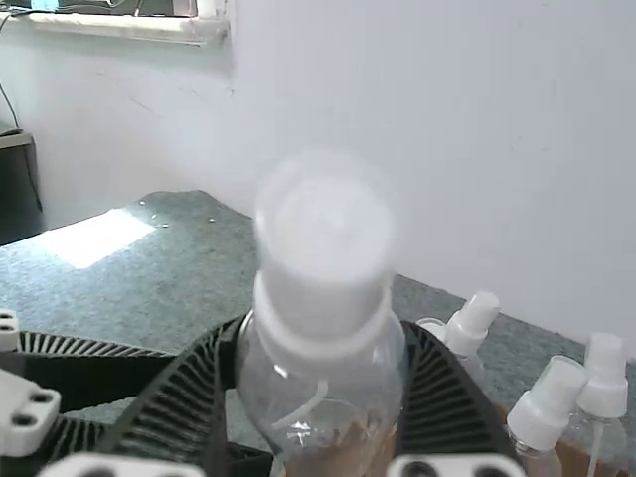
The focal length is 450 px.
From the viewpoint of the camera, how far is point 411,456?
0.250ft

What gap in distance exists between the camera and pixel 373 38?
47.5 cm

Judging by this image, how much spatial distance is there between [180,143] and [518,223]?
0.535m

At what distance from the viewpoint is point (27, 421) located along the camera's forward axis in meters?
0.115

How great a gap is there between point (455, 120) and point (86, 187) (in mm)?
841

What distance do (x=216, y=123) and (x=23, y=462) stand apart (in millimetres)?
606

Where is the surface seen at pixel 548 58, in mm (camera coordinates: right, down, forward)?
(189, -155, 386)

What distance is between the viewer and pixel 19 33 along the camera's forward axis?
3.020 feet

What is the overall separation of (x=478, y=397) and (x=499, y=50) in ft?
1.296

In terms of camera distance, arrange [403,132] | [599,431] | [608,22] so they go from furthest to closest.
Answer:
[403,132], [608,22], [599,431]

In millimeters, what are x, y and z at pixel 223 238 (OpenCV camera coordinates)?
(-143, -2, 613)

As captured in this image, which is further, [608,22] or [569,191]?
[569,191]

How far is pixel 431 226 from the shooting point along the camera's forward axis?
19.97 inches

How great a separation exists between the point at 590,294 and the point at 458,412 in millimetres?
410

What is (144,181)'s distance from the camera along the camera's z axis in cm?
83.6

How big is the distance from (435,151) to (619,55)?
0.175 metres

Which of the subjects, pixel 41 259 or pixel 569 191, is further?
pixel 41 259

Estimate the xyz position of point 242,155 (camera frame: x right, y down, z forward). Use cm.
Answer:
(-12.4, -12.3, 65.6)

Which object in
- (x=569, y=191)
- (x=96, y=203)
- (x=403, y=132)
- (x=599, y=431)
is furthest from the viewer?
(x=96, y=203)

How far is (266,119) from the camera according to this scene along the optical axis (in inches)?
23.74

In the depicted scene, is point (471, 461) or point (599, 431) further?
point (599, 431)

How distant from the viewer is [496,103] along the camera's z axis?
42.2 cm

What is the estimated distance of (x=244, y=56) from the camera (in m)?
0.589
